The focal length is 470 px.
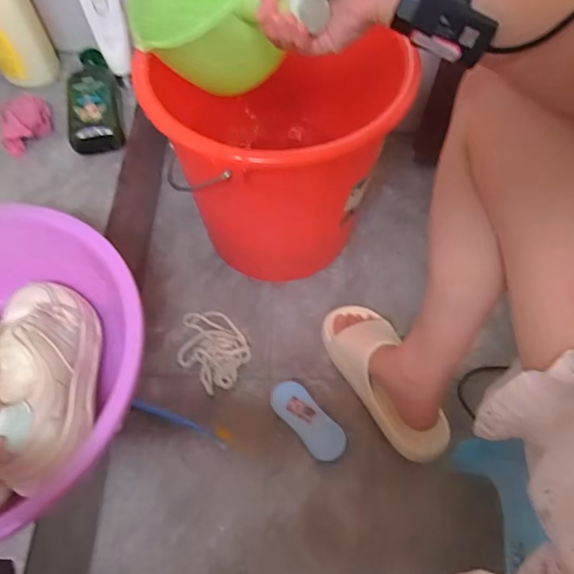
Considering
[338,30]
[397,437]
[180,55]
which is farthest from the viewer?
[397,437]

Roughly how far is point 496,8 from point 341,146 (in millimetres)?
205

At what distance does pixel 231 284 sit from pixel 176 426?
0.26 m

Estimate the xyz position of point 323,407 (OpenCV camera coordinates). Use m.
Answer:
(0.055, 0.182, 0.719)

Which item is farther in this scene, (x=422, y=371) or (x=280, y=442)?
(x=280, y=442)

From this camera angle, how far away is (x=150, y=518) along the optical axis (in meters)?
0.66

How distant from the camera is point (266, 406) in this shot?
734 millimetres

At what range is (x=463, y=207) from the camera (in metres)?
0.49

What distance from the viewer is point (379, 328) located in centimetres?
72.7

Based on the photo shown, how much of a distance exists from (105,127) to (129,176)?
8.4cm

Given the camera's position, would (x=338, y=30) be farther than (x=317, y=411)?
No

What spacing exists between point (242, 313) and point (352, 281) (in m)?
0.21

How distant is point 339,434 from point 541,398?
0.33 meters

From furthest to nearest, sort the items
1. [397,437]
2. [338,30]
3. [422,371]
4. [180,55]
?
[397,437] > [422,371] > [180,55] > [338,30]

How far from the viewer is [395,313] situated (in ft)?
2.65

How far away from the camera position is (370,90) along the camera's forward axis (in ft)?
2.60

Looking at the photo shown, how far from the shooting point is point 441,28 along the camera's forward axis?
1.072 feet

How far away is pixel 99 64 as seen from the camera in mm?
798

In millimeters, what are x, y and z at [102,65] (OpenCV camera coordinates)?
(-312, -375, 799)

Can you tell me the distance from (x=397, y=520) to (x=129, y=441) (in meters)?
0.40

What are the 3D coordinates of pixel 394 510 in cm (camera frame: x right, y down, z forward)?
(15.2, 31.5, 66.8)

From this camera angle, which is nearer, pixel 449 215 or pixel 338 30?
pixel 338 30

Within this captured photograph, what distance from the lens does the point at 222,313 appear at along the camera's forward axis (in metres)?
0.80
